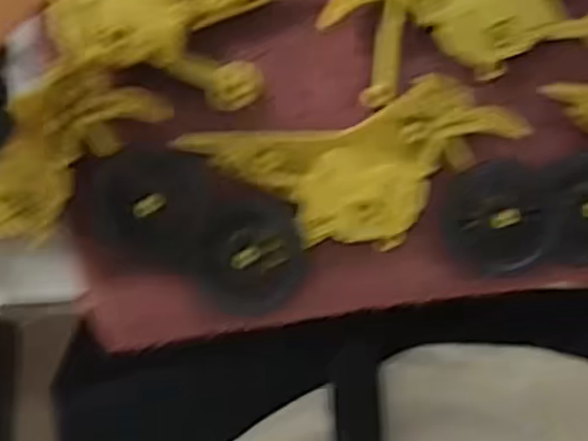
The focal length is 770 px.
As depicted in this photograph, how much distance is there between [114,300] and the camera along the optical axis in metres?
0.257

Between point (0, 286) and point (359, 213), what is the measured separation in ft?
0.398

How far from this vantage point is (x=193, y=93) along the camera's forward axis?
0.251 meters

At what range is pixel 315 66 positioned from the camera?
25.7 centimetres

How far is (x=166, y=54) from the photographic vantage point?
0.247m

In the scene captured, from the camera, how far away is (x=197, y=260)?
0.247m

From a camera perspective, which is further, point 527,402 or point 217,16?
point 527,402

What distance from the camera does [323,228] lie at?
0.249 m

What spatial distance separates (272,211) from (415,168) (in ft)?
0.159

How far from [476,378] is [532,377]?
0.029 meters

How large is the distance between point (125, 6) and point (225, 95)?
0.042 meters

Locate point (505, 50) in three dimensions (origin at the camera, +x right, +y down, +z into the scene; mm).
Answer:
(70, -57, 248)

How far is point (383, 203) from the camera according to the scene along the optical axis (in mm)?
248

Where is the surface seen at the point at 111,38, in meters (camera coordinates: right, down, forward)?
(-0.057, -0.058, 0.247)

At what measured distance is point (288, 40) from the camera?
256 mm

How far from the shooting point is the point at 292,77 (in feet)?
0.846

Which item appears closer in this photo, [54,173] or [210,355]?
[54,173]

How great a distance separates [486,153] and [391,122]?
0.109ft

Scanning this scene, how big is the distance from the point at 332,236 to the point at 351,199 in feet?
0.045

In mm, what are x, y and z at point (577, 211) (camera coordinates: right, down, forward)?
(94, -3, 248)

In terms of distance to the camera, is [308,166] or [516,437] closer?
[308,166]
